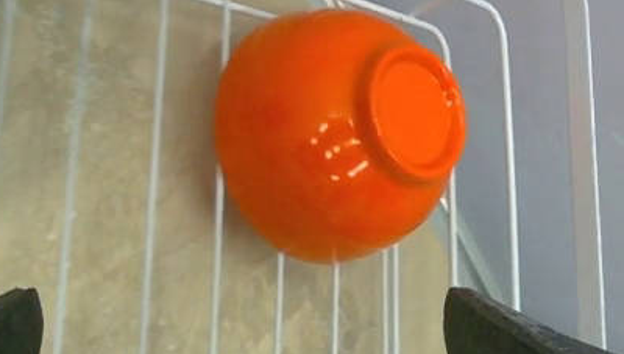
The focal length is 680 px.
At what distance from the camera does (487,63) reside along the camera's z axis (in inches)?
14.84

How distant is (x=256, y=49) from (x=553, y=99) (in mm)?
179

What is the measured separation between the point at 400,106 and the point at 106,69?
12.1 cm

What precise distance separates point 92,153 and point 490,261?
256mm

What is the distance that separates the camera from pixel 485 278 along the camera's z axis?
1.370 ft

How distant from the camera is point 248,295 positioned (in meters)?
0.305

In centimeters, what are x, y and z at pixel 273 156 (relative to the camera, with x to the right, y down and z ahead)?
(-1.5, -0.8, 25.5)

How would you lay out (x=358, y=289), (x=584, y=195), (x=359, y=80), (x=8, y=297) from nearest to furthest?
(x=8, y=297), (x=359, y=80), (x=584, y=195), (x=358, y=289)

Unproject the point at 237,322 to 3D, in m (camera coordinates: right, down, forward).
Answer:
(-0.033, 0.063, 0.300)

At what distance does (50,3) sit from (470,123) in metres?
0.250

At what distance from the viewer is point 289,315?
318 millimetres

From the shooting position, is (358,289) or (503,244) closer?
(358,289)

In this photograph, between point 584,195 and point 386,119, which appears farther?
point 584,195

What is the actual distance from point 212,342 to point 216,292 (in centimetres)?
2.1

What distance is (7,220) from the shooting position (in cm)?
24.2

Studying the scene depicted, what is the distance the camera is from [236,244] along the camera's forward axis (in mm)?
304

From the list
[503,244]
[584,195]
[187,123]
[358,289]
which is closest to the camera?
[584,195]

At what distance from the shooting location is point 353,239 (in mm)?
270

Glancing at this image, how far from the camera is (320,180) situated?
25.4 centimetres

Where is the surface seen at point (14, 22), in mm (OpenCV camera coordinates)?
(-116, -60, 250)

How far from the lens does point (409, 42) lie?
0.264 m

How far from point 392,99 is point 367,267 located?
0.405ft

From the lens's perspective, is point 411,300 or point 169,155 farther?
point 411,300
